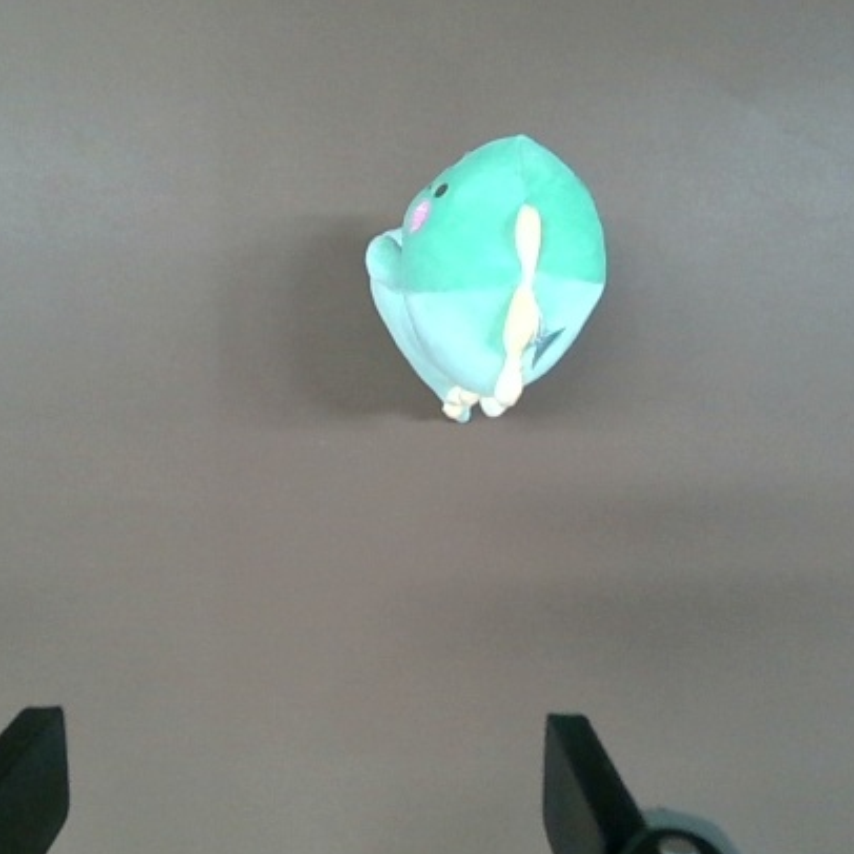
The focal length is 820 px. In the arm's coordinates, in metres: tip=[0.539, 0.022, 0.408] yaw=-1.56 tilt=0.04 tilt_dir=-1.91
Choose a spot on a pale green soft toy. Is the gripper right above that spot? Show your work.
Pale green soft toy: at (491, 274)
Spot straight below the gripper: (323, 446)
Error right in the image: about 0.082 m
Error up in the image: about 0.105 m
Image right, in the arm's axes = (cos(yaw), sin(yaw)) = (cos(-1.56), sin(-1.56)) = (0.011, -1.000)
Image up, in the arm's axes = (-sin(yaw), cos(yaw)) = (1.000, 0.011)
Move = error right * image right + error up * image up = 0.082 * (0.011, -1.000) + 0.105 * (1.000, 0.011) = (0.106, -0.081) m
New position = tip + move = (0.539, 0.022) + (0.106, -0.081) = (0.645, -0.059) m
Distance to move = sqrt(0.106^2 + (-0.081)^2) = 0.133 m
Lined up (within 0.02 m)? 0.133 >= 0.02, so no
